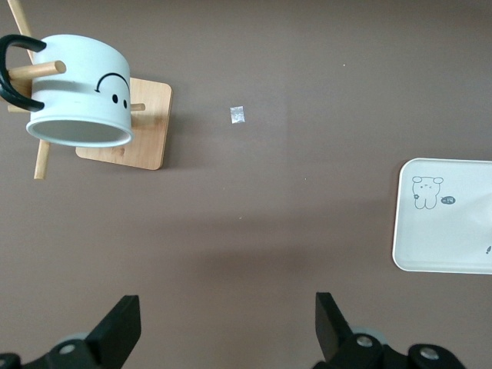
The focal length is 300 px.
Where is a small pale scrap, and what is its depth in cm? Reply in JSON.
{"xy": [236, 111], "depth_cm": 55.7}
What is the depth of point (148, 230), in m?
0.58
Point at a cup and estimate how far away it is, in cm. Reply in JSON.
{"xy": [79, 107], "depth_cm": 27.0}
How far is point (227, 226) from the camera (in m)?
0.58
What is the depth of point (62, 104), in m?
0.27
